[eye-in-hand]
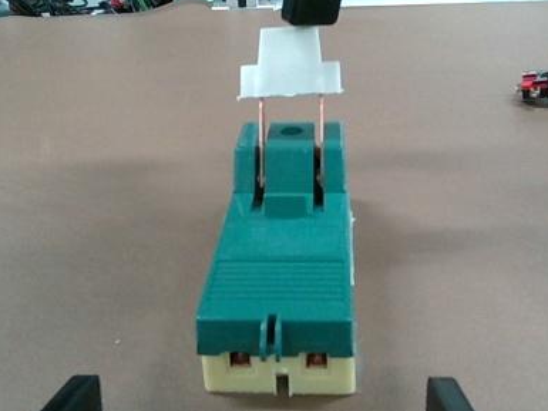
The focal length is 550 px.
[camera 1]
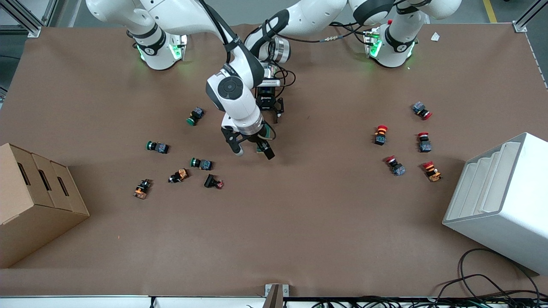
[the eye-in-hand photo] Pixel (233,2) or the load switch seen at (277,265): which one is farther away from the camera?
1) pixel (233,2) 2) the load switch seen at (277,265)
1
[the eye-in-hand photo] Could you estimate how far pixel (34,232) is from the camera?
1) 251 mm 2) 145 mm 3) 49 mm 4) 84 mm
1
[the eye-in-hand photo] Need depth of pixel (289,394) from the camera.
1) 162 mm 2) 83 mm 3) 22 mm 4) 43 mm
1
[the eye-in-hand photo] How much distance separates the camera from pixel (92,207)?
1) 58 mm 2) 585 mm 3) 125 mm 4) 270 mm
4
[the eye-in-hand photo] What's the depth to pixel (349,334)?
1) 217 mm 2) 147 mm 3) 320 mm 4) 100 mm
2
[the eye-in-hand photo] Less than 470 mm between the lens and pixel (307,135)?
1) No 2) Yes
2
